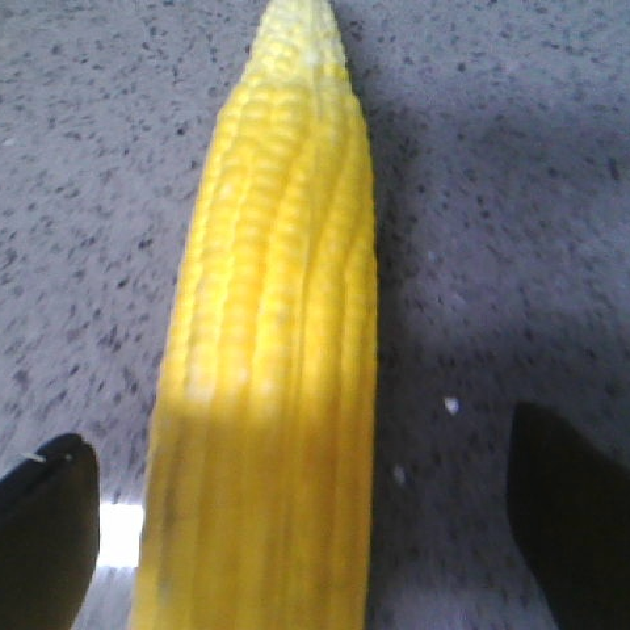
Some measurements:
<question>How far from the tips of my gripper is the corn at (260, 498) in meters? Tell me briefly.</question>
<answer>0.014 meters from the fingertips.</answer>
